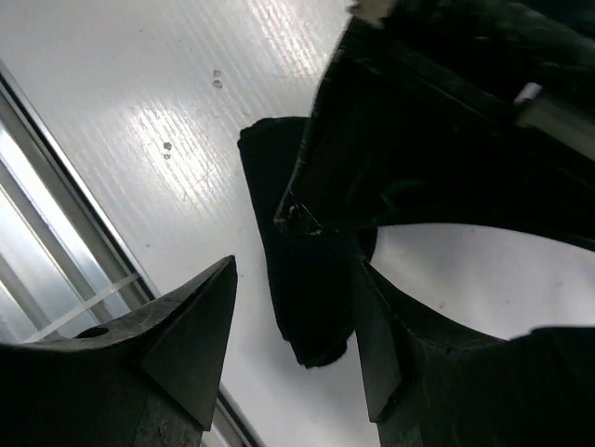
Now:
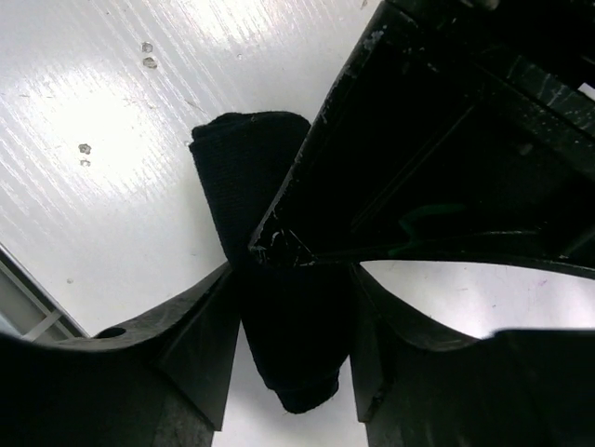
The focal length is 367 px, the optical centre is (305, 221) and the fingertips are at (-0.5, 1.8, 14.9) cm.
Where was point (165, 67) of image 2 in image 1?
[228, 87]
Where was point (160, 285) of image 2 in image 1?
[212, 254]
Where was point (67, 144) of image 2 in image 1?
[155, 142]
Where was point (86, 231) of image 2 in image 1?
[163, 207]
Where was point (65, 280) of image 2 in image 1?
[144, 245]
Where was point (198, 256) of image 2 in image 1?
[242, 231]
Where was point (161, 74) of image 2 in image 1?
[225, 92]
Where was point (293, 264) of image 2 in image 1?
[305, 233]
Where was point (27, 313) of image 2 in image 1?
[116, 270]
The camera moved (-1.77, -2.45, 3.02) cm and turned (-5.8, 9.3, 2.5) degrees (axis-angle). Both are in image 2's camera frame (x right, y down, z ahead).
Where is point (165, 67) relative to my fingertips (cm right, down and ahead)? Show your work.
In image 1: (228, 87)
Lens distortion: small
With the camera's turn undone = (228, 87) rotated by (5.8, -9.3, -2.5) degrees = (151, 40)
Disparity in y = 40 − 67 = -27 px
Pixels from centre = 40 − 221 = -181 px
Depth = (focal length × move down − pixels from centre × move ahead) ÷ disparity = (367 × (-2.45) − (-181) × 3.02) ÷ (-27) = (-899.15 − (-546.62)) ÷ (-27) = -352.53 ÷ (-27) = 13.1 cm
Right of the camera = (x − centre x) × depth ÷ focal length = (165 − 305) × 13.1 ÷ 367 = -5.0 cm
Down from the camera = (y − centre y) × depth ÷ focal length = (67 − 221) × 13.1 ÷ 367 = -5.5 cm
Offset = (right, down, depth) − fingertips = (-5.0, -5.5, 13.1) − (-0.5, 1.8, 14.9) = (-4.5, -7.3, -1.8) cm
Between the fingers? no
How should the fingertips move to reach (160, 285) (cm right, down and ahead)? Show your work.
In image 1: (212, 254)
Lens distortion: small
With the camera's turn undone = (212, 254) rotated by (5.8, -9.3, -2.5) degrees = (147, 223)
Disparity in y = 223 − 285 = -62 px
Pixels from centre = 223 − 221 = 2 px
Depth = (focal length × move down − pixels from centre × move ahead) ÷ disparity = (367 × (-2.45) − 2 × 3.02) ÷ (-62) = (-899.15 − 6.04) ÷ (-62) = -905.19 ÷ (-62) = 14.6 cm
Right of the camera = (x − centre x) × depth ÷ focal length = (160 − 305) × 14.6 ÷ 367 = -5.8 cm
Down from the camera = (y − centre y) × depth ÷ focal length = (285 − 221) × 14.6 ÷ 367 = 2.5 cm
Offset = (right, down, depth) − fingertips = (-5.8, 2.5, 14.6) − (-0.5, 1.8, 14.9) = (-5.3, 0.7, -0.3) cm
Between the fingers? no
